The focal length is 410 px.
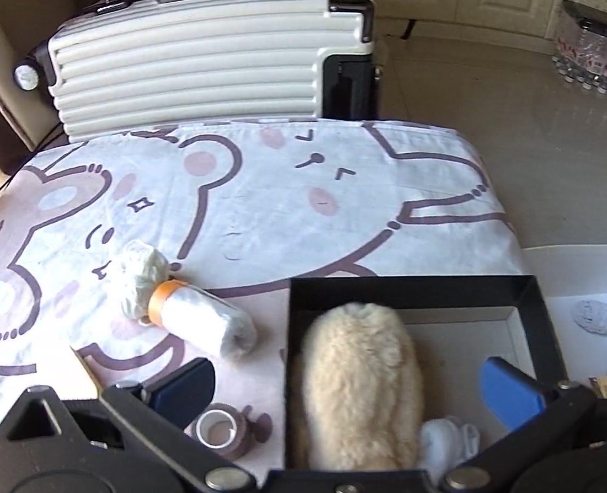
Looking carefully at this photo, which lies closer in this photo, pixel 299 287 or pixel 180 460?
pixel 180 460

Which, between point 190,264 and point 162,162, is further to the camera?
point 162,162

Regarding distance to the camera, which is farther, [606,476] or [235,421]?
[235,421]

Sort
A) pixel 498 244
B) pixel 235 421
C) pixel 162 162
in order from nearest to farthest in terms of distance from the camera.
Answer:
pixel 235 421 → pixel 498 244 → pixel 162 162

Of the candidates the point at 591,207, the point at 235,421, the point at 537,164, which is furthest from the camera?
the point at 537,164

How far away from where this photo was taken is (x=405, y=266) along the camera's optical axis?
0.388 m

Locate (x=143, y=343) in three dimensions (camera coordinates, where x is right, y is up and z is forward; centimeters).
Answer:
(-14.8, -8.6, 34.9)

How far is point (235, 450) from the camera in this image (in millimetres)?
267

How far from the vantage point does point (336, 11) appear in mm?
443

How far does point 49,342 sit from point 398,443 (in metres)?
0.342

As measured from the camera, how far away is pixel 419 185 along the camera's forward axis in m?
0.465

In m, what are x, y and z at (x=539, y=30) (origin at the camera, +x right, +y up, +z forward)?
(0.794, 0.772, 1.115)

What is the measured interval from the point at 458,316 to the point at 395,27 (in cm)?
118.6

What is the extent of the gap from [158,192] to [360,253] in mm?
261

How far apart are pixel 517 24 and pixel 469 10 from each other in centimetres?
18.4

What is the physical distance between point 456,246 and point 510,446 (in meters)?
0.364

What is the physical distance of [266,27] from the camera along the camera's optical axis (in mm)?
461

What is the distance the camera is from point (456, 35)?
119.4 cm

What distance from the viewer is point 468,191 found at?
1.506 feet

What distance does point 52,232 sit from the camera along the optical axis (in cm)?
45.7

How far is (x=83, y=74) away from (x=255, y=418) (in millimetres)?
512

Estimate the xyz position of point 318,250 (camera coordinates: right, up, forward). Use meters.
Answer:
(0.014, -0.004, 0.408)

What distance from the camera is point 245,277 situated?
39.0cm
